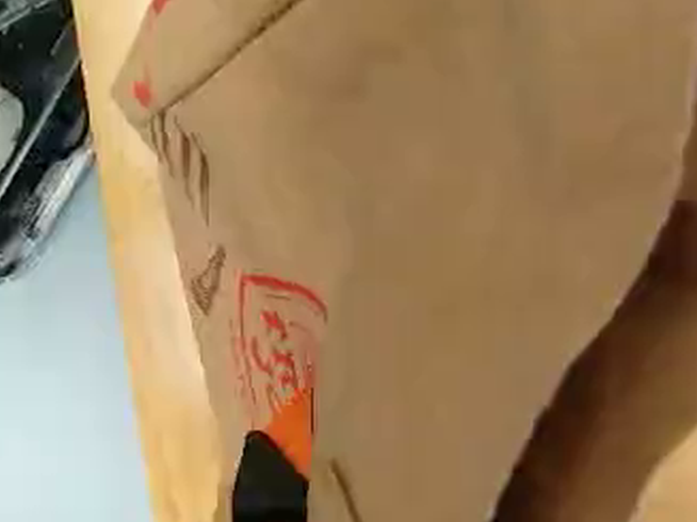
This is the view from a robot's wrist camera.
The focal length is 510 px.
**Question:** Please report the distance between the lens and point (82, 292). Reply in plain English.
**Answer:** 41.2 inches.

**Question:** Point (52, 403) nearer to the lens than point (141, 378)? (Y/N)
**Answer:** N

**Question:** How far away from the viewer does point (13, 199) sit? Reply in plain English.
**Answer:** I'd estimate 36.6 inches.

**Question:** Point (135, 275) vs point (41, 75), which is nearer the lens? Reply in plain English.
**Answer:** That would be point (135, 275).

